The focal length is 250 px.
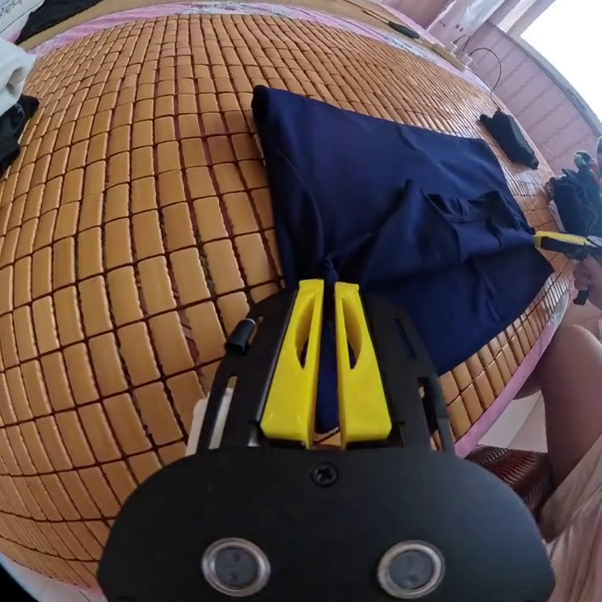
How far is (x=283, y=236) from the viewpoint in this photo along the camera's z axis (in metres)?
0.216

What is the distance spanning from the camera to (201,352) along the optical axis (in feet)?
0.598

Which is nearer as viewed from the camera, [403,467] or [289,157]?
[403,467]

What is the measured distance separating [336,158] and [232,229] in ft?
0.489

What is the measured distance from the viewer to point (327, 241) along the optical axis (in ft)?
0.741

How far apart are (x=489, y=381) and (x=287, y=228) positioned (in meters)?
0.313

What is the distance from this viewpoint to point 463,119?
48.3 centimetres

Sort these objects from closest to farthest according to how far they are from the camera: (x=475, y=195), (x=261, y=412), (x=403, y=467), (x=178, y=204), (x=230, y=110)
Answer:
(x=403, y=467) → (x=261, y=412) → (x=178, y=204) → (x=230, y=110) → (x=475, y=195)

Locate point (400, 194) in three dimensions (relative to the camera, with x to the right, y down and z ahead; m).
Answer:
(0.121, -0.132, 0.271)

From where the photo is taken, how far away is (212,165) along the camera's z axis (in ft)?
0.747

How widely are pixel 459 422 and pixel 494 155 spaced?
0.551 metres

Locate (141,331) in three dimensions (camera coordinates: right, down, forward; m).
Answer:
(-0.125, 0.025, 0.172)

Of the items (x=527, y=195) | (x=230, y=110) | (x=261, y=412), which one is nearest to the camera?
(x=261, y=412)

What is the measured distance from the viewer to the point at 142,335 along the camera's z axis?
0.563 ft

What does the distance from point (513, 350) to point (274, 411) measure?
1.287 ft

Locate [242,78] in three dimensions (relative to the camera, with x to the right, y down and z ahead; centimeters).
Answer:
(-10.4, -33.6, 28.0)

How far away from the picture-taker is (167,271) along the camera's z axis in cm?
18.9

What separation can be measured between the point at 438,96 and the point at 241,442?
842 millimetres

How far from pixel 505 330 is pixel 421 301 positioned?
0.603 ft

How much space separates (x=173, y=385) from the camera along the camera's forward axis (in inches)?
6.69

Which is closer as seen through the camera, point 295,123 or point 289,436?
point 289,436

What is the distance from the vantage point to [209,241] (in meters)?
0.205

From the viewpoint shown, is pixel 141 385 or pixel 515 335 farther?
pixel 515 335
